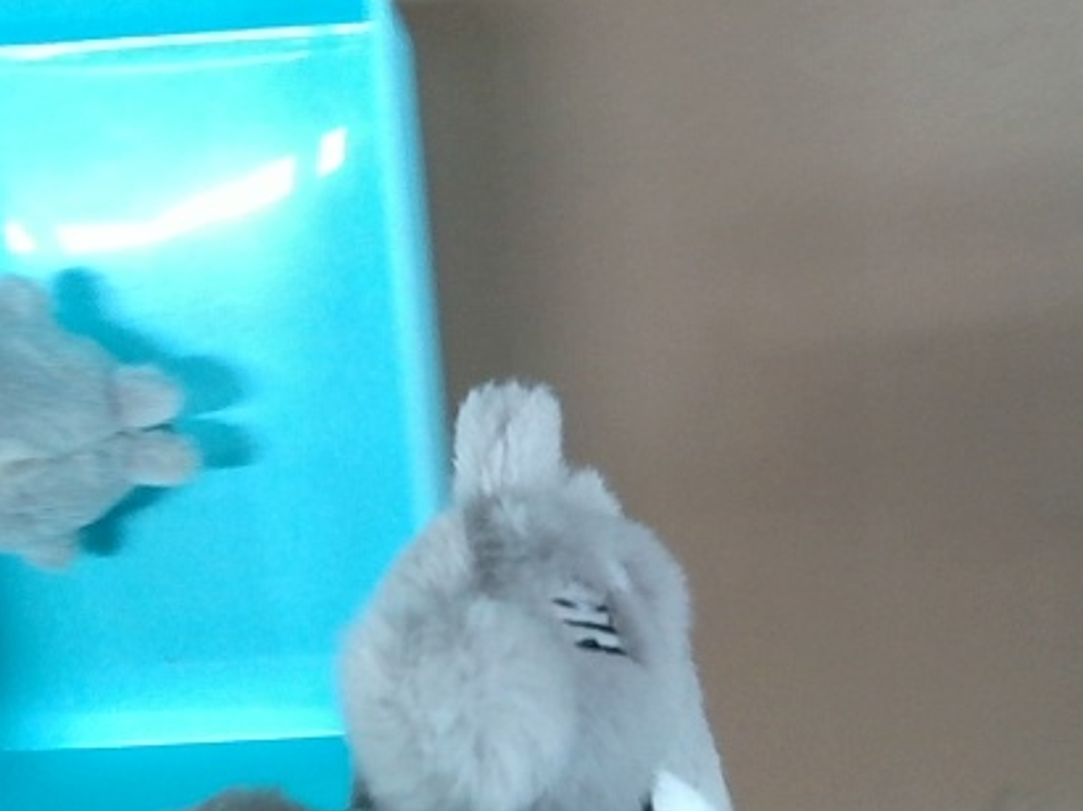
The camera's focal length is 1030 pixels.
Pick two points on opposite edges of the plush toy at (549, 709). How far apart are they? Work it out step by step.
Real size ≈ 4.6 cm
Edges: (351, 746), (696, 682)
Size in the image = √((696 − 351)² + (746 − 682)²) = 351 px
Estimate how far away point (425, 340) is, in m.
0.351
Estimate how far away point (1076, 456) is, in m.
0.434
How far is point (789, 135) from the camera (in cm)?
40.1
